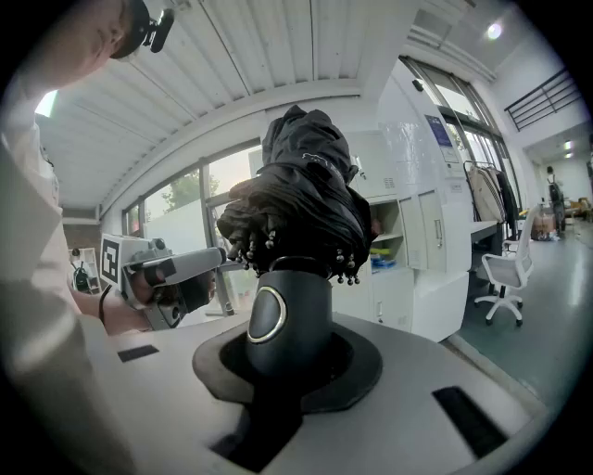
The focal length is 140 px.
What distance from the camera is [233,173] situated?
1.575 meters

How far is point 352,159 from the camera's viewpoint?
0.751m

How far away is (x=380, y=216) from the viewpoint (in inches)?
41.96

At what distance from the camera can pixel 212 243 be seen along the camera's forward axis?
5.174 ft

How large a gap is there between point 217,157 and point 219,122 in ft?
1.500

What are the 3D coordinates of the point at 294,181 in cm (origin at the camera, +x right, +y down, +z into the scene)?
(-0.1, -3.6, 8.7)

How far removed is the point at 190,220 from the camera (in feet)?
5.443

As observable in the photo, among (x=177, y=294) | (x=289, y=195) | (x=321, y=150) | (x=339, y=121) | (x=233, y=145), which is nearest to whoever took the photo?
(x=289, y=195)

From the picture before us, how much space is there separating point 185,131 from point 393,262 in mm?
2534

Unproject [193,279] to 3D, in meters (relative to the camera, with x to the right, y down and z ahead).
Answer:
(-0.144, 0.060, 0.167)

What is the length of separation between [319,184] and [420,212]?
830mm

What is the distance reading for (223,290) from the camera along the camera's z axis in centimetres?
158.2

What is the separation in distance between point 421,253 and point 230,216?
3.060 feet

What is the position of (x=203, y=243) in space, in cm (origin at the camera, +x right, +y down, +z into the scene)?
(-120.1, 8.6, 163.3)

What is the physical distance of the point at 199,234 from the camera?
1639mm

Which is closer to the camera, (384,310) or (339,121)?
(384,310)

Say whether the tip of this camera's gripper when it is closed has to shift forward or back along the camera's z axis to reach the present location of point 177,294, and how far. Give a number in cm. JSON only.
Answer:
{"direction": "forward", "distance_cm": 5.3}

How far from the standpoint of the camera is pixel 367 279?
2.506 ft

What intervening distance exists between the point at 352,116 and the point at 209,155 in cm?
182.6

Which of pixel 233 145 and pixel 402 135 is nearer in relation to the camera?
pixel 402 135

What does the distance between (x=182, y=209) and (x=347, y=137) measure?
2.188 metres

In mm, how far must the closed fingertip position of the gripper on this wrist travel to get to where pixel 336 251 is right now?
58

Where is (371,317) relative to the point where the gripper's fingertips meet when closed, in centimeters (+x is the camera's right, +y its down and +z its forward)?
(49.3, 46.7, 66.0)

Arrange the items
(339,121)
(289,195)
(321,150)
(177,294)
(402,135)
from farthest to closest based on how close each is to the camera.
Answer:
(339,121) → (402,135) → (177,294) → (321,150) → (289,195)

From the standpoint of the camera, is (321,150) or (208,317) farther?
(208,317)

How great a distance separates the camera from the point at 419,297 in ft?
2.262

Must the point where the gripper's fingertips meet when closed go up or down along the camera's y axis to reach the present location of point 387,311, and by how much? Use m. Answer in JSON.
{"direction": "down", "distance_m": 0.431}
